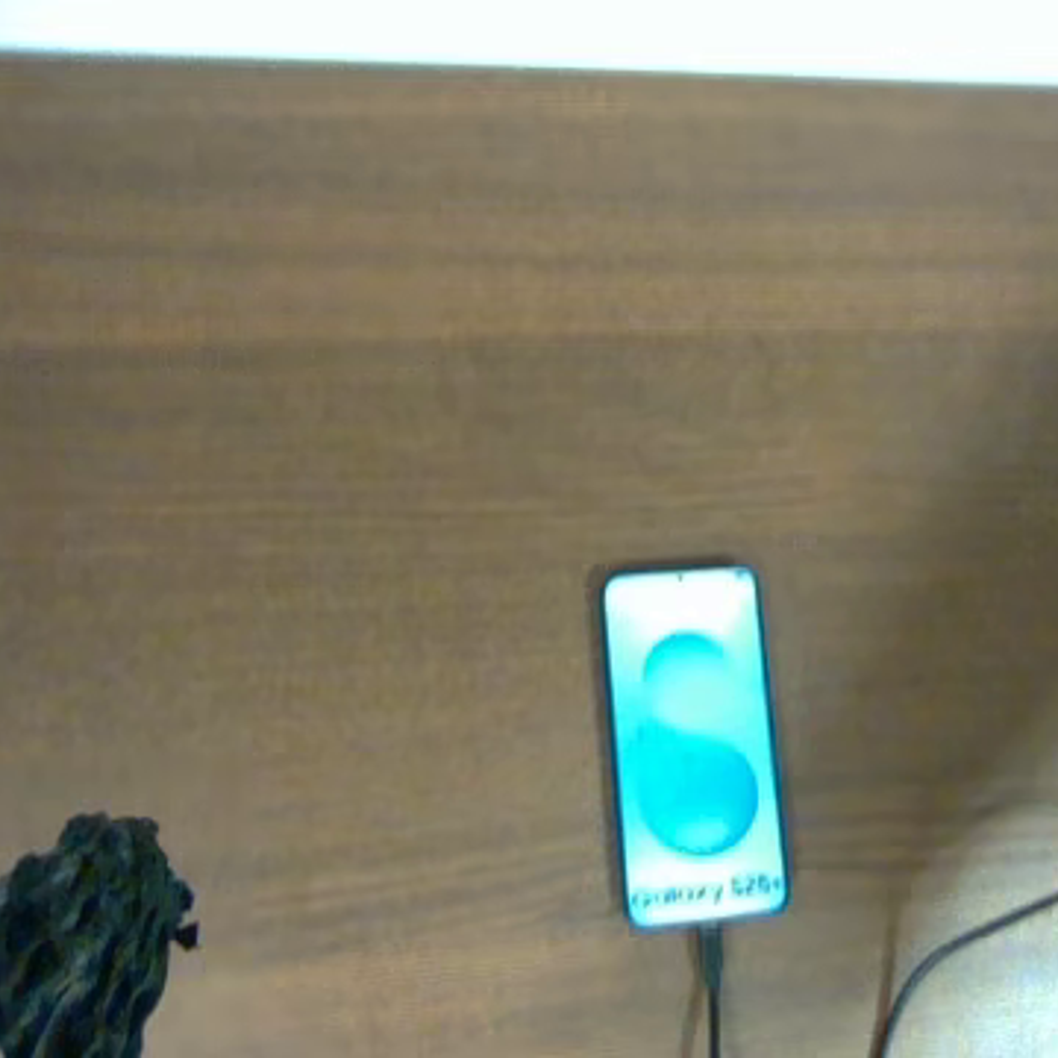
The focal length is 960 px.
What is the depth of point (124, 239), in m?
0.447
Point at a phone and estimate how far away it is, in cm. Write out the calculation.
Pixel: (683, 633)
Endpoints: (679, 568), (709, 922)
Size in pixels = √((709 - 679)² + (922 - 568)²) = 355 px
Actual size ≈ 16.0 cm
Depth = focal length × actual size / size in pixels = 960 × 16.0 / 355 = 43.3 cm
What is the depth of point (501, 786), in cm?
43.0
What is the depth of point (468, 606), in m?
0.442
